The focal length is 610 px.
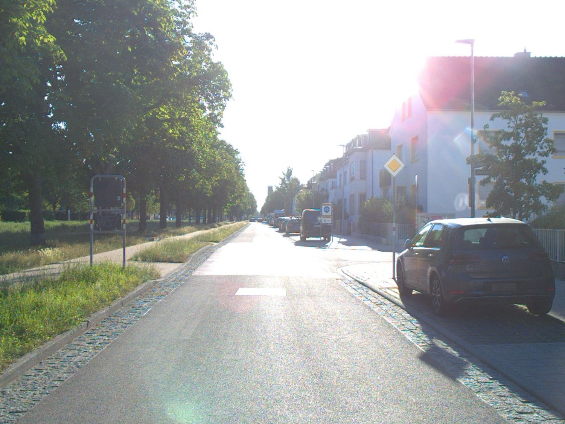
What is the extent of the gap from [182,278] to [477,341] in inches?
353

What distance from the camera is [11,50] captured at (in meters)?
13.2

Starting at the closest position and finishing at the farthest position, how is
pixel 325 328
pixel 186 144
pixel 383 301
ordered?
1. pixel 325 328
2. pixel 383 301
3. pixel 186 144

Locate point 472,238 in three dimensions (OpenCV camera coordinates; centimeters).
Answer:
(285, 37, 917)

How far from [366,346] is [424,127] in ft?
103

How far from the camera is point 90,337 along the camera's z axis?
7438mm

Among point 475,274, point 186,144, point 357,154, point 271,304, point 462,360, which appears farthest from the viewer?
point 357,154

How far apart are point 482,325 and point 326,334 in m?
2.36

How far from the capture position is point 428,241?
34.8 feet

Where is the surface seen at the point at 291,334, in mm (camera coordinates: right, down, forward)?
(108, 1453, 7554)

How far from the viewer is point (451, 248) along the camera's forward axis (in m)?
9.40

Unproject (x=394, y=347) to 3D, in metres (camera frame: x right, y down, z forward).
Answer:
(1.29, 1.48, 6.98)

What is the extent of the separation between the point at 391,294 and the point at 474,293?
10.6 ft

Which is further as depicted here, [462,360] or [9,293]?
[9,293]

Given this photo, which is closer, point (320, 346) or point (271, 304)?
point (320, 346)

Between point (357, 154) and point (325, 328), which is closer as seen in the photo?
point (325, 328)

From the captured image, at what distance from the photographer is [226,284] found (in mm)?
13452

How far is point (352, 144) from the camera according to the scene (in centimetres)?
6974

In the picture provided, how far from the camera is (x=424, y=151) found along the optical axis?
36776mm

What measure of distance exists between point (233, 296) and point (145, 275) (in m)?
2.80

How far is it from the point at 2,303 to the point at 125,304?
85.9 inches

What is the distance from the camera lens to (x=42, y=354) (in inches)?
255

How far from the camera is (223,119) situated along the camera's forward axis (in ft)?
107
